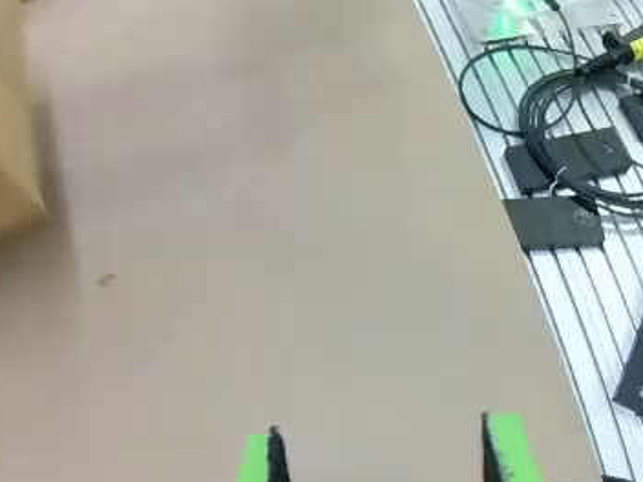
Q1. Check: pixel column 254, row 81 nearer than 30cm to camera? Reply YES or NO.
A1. NO

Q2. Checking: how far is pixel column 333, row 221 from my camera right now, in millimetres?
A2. approximately 571mm

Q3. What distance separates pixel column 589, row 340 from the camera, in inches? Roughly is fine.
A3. approximately 26in

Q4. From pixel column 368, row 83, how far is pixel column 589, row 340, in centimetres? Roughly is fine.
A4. approximately 36cm

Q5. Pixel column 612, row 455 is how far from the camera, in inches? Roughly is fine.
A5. approximately 24in

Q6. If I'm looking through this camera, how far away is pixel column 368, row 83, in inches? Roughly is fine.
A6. approximately 25in

